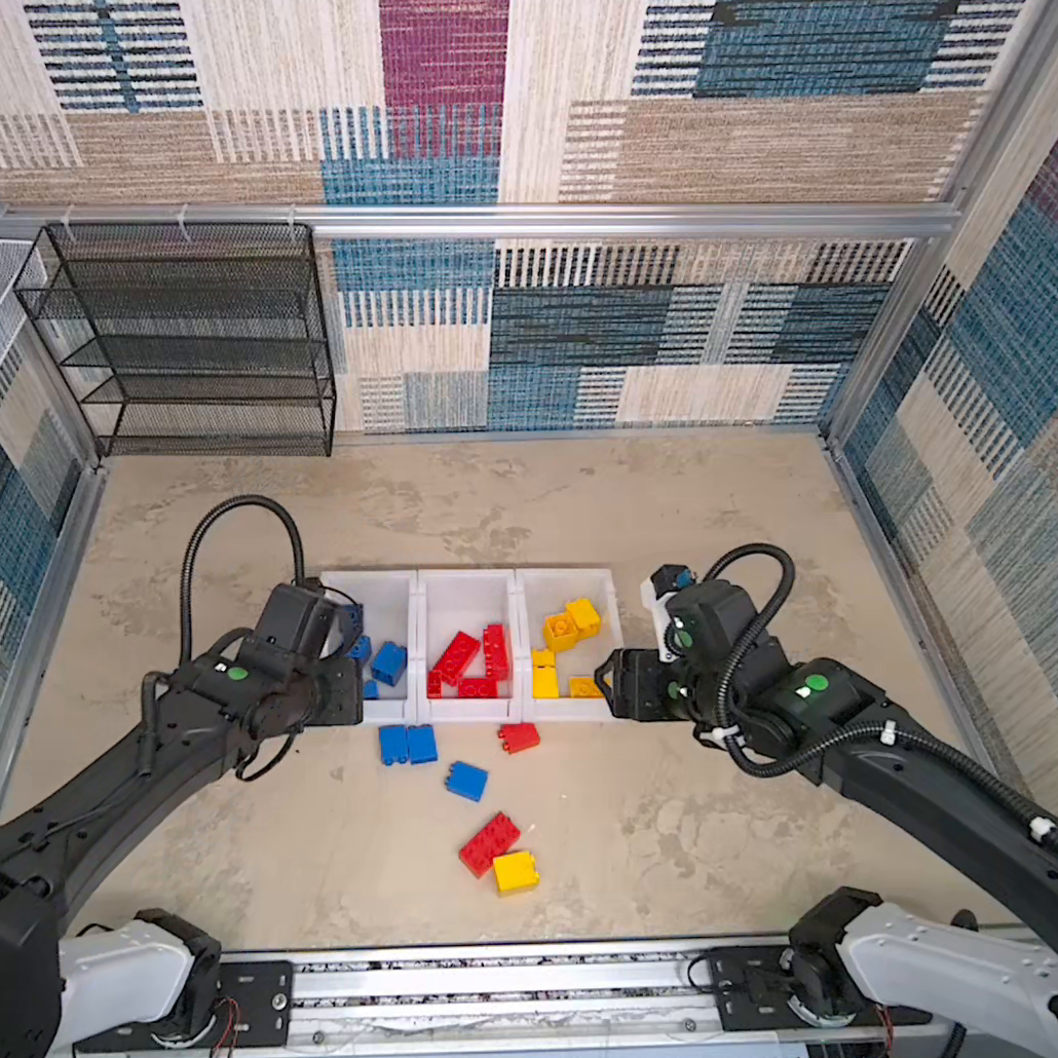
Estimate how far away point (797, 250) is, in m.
1.030
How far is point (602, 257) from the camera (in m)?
1.037
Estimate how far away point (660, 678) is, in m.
0.724
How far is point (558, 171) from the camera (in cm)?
93.4
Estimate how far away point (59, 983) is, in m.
0.439
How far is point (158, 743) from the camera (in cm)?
53.1
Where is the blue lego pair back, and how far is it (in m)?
(413, 745), 0.899 m
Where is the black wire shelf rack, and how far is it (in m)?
(174, 338), 1.115 m
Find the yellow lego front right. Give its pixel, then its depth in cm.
(517, 870), 80.6 cm
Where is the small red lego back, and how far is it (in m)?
(516, 739), 0.907 m
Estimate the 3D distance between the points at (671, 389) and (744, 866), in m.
0.688
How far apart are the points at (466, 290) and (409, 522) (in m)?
0.334
